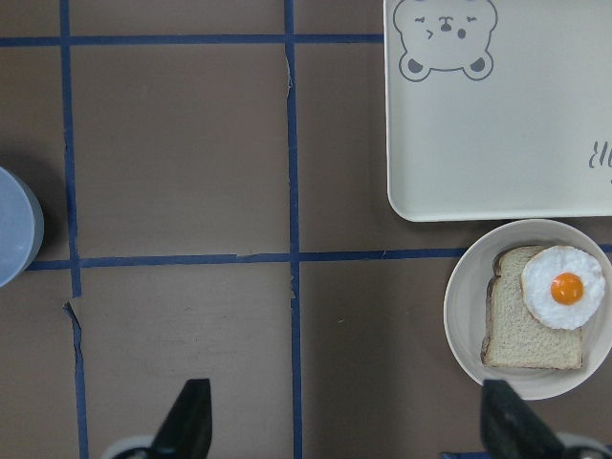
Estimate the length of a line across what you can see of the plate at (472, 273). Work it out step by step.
True span ~ 19.6 cm
Opposite edges: (527, 220), (527, 399)
Span in the image = 399 - 220 = 179 px
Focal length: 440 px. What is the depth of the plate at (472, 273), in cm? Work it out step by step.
Depth = focal length * true span / span in the image = 440 * 19.6 / 179 = 48.2 cm
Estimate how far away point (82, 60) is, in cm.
47.5
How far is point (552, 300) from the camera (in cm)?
47.9
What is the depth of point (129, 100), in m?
0.479
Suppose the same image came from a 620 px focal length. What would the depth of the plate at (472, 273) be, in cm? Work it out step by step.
Depth = focal length * true span / span in the image = 620 * 19.6 / 179 = 67.9 cm
